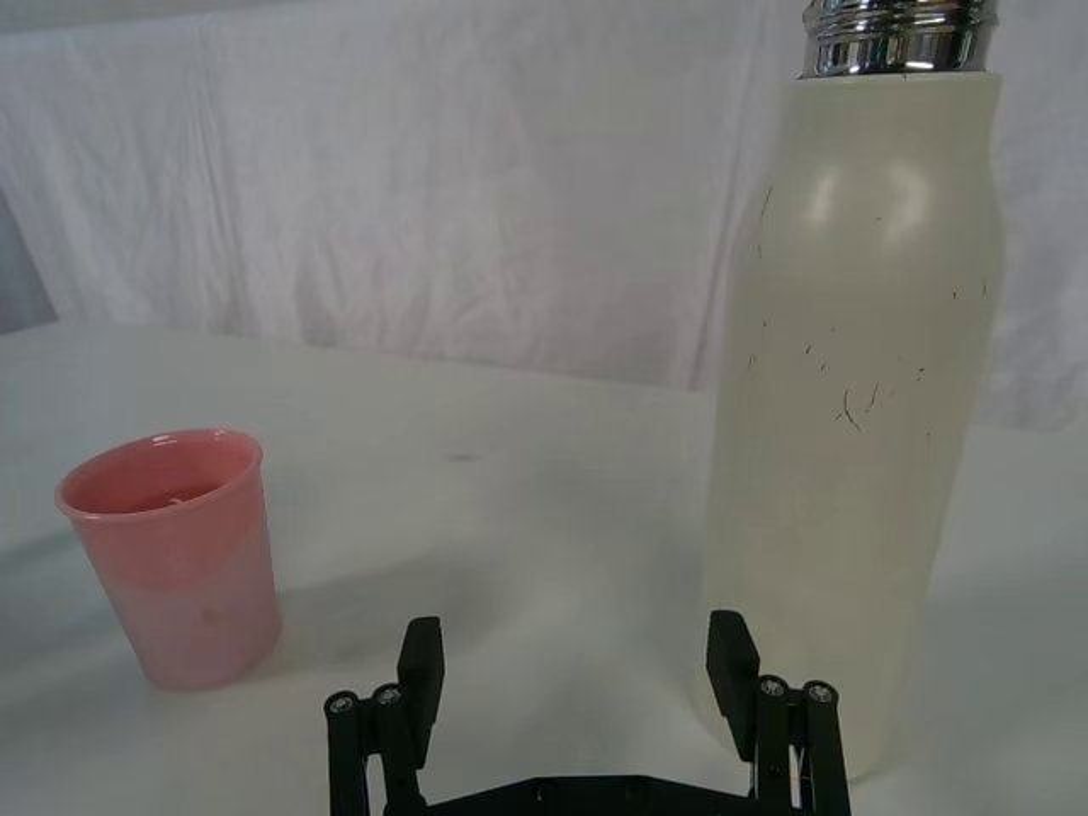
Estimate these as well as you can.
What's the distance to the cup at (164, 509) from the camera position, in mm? 218 mm
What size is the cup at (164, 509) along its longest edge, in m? 0.099 m
